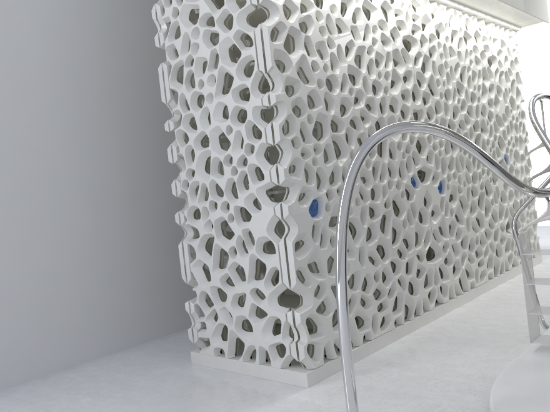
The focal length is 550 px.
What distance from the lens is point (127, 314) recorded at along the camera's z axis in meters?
5.40

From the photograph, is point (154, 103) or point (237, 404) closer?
point (237, 404)

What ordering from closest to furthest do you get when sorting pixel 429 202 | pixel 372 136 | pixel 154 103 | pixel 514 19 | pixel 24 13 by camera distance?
1. pixel 372 136
2. pixel 24 13
3. pixel 429 202
4. pixel 154 103
5. pixel 514 19

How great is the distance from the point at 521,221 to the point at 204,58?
4.93 m

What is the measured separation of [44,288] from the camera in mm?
4797

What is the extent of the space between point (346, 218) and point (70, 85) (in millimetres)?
3451

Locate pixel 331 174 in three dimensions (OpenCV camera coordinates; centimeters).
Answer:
(44, -24, 430)

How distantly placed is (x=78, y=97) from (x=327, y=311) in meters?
3.04

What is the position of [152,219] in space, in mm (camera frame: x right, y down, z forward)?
(-1262, 138, 5669)

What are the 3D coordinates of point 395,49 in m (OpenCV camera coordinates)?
(1.09, -1.42, 5.02)

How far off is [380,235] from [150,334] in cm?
256

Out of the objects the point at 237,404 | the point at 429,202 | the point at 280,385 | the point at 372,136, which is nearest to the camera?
the point at 372,136

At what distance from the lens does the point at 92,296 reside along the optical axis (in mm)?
5132

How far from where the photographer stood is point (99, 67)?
5.32 m

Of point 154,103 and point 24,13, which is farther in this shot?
point 154,103

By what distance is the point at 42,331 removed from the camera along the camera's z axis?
4.76 metres

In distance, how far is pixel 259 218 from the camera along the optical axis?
13.0ft

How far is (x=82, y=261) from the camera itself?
16.6 ft

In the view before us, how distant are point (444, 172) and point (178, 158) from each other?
2734 millimetres

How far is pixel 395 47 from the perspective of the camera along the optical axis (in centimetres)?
502

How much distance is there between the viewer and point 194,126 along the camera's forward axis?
15.5 feet

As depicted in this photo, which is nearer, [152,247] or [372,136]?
[372,136]

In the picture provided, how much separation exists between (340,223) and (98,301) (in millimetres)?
3220
